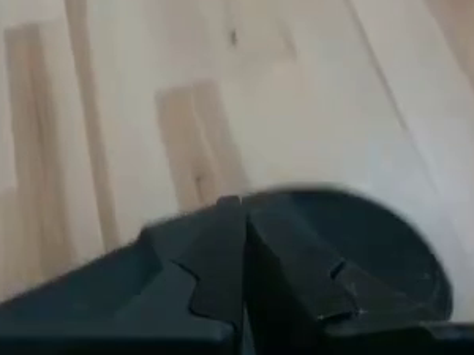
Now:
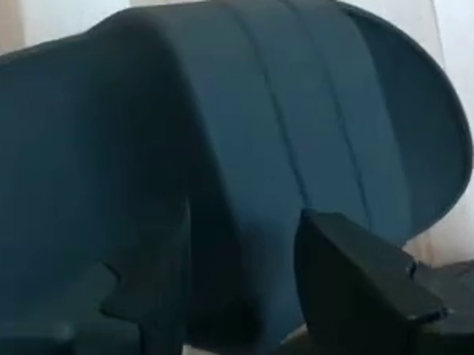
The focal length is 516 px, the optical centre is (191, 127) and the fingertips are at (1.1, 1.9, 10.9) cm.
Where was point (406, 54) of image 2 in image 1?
[371, 213]
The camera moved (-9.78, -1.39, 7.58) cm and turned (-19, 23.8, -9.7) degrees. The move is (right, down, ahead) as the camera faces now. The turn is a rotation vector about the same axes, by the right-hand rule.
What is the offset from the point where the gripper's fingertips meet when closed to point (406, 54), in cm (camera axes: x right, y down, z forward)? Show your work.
Match in image 1: (371, 213)
Lens distortion: small
Corrected for the turn = (371, 213) rotated by (19, -23.8, 9.7) degrees = (147, 48)
Shift in x = 147 - 406 = -259 px
Pixels from centre = 147 - 191 = -44 px
Depth = (focal length * move right - pixels from centre * move ahead) / shift = (516 * (-9.78) - (-44) * 7.58) / (-259) = (-5046.48 - (-333.52)) / (-259) = -4712.96 / (-259) = 18.2 cm
Right of the camera = (x - centre x) * depth / focal length = (406 - 191) * 18.2 / 516 = 7.6 cm
Down from the camera = (y - centre y) * depth / focal length = (54 - 127) * 18.2 / 516 = -2.6 cm
From the fingertips = (right, down, depth) - fingertips = (7.6, -2.6, 18.2) - (1.1, 1.9, 10.9) = (6.5, -4.5, 7.3) cm
Would the fingertips close on that exact spot? no
